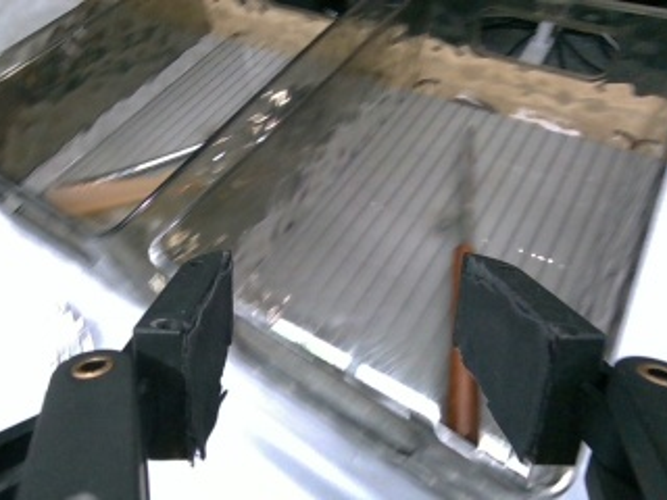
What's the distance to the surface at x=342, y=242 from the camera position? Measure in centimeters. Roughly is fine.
Around 26 cm.
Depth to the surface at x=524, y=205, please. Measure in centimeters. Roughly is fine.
Around 28 cm.
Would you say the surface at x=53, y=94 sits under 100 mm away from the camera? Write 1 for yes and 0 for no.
0
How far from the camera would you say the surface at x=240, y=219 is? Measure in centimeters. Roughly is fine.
Around 22 cm.
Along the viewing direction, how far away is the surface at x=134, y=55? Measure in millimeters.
Around 329 mm.
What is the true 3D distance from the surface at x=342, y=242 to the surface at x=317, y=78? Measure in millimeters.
Around 94 mm.
